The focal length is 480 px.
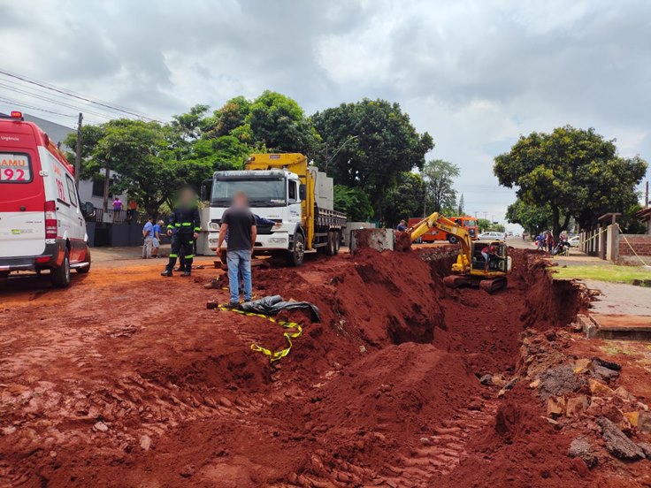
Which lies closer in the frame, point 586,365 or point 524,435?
point 524,435

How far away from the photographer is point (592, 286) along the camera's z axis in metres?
11.1

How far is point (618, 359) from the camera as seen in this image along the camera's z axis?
576 centimetres

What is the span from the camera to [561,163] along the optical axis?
28.3 m

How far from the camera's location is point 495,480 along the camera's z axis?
3326mm

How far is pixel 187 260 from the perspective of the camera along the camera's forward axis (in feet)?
35.2

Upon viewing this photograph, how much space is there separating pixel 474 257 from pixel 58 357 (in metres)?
17.0

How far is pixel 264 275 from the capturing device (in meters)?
9.94

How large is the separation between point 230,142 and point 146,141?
3.75 m

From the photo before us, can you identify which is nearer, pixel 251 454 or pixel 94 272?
pixel 251 454

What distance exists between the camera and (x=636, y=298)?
31.8 ft

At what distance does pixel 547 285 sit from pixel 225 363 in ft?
37.3

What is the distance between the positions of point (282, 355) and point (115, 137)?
18496 mm

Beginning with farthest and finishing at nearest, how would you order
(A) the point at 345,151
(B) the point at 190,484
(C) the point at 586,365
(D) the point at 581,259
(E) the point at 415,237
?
1. (A) the point at 345,151
2. (D) the point at 581,259
3. (E) the point at 415,237
4. (C) the point at 586,365
5. (B) the point at 190,484

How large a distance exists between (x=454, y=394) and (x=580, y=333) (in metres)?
3.03

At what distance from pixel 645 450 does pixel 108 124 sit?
79.0 ft

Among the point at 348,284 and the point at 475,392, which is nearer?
the point at 475,392

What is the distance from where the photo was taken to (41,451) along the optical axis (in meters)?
3.29

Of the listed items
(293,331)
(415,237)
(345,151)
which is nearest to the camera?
(293,331)

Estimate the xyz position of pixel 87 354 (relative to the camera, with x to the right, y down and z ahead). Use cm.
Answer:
(-242, 112, 486)

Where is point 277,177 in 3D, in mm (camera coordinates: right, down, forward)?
(-1220, -1691, 12141)

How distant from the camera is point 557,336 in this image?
747 centimetres

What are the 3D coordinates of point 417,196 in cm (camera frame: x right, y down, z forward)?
(1114, -570, 5781)
